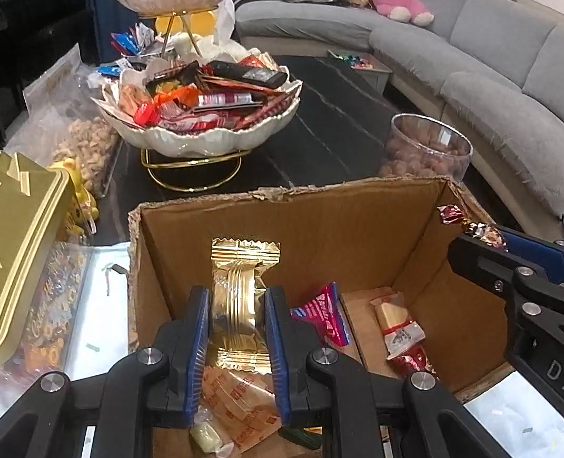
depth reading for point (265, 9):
148.5 cm
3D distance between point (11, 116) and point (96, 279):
173.6 cm
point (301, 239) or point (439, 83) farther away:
Point (439, 83)
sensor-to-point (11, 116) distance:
124.9 cm
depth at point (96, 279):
30.0 cm
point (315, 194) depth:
20.4 cm
